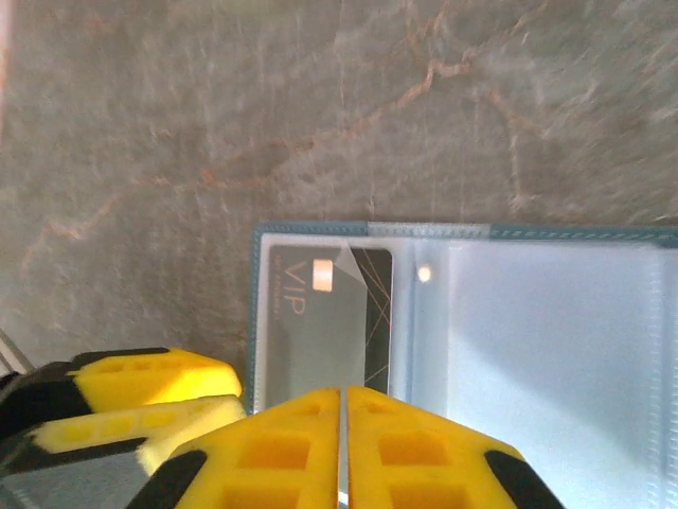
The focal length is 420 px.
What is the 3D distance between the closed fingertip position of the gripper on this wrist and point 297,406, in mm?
17

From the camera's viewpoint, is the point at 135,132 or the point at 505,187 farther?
the point at 135,132

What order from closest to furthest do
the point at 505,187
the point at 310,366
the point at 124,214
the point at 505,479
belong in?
the point at 505,479 → the point at 505,187 → the point at 310,366 → the point at 124,214

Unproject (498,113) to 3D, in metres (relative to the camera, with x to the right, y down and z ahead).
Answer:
(0.047, -0.042, 0.126)

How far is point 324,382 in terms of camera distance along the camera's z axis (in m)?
0.147

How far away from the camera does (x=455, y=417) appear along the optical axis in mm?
122

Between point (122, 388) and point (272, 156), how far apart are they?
115mm

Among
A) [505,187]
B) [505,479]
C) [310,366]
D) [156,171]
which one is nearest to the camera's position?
[505,479]

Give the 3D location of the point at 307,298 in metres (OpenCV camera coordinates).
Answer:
(-0.013, 0.017, 0.152)

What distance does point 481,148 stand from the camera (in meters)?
0.129

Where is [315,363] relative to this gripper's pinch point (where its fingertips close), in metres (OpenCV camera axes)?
(-0.011, 0.005, 0.056)

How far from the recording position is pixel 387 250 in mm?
134

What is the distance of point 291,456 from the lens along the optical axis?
0.236 feet

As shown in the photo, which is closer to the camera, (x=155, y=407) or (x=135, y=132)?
(x=155, y=407)

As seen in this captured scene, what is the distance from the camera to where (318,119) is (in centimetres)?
16.7

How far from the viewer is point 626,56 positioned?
107 millimetres

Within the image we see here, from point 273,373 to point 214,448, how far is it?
0.324 ft

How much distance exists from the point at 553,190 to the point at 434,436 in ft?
0.265

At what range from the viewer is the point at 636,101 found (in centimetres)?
10.6

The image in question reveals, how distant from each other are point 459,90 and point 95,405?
0.182 meters

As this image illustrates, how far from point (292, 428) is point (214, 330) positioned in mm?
143

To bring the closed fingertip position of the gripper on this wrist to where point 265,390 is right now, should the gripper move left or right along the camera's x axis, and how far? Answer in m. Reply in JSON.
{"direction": "left", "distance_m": 0.031}

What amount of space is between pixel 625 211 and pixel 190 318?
0.193 metres

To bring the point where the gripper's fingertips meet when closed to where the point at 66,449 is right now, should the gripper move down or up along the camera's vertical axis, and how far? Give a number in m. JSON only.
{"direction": "down", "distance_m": 0.024}

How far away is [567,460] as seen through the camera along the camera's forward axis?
106 mm

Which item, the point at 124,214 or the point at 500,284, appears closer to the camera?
the point at 500,284

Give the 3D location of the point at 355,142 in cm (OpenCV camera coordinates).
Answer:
(0.5, -4.1, 15.7)
